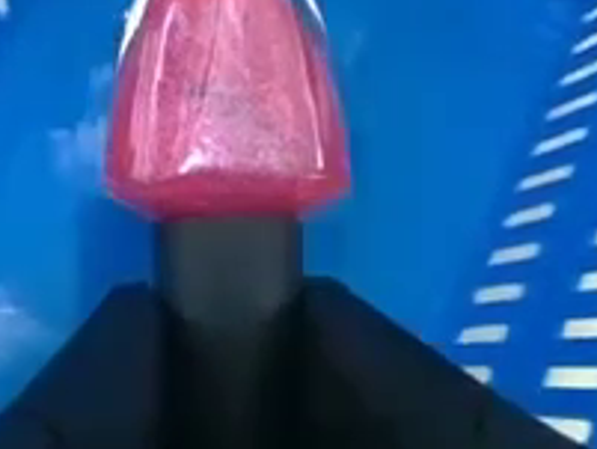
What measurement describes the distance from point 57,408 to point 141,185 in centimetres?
3.1

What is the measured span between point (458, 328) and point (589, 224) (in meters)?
0.030

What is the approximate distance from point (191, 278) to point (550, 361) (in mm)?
64

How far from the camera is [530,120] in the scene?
7.01 inches

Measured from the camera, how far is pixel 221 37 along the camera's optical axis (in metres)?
0.101

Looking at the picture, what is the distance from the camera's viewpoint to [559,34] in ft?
0.600

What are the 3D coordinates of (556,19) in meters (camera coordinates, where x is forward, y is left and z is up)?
(0.184, -0.047, 0.038)

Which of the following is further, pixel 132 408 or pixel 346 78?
pixel 346 78

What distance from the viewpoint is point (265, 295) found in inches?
3.87

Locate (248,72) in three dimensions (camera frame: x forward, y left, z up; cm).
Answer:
(10.0, 0.6, 1.6)

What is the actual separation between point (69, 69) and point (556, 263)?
0.084 metres

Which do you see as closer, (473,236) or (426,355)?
(426,355)

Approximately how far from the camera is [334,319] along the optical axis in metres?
0.095

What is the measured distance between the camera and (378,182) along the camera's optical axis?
170mm

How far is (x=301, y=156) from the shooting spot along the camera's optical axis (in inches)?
3.90

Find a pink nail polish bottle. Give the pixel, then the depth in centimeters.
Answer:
(224, 102), 9.9 centimeters

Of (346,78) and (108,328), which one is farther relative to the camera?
(346,78)

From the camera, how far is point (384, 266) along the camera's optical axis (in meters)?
0.167
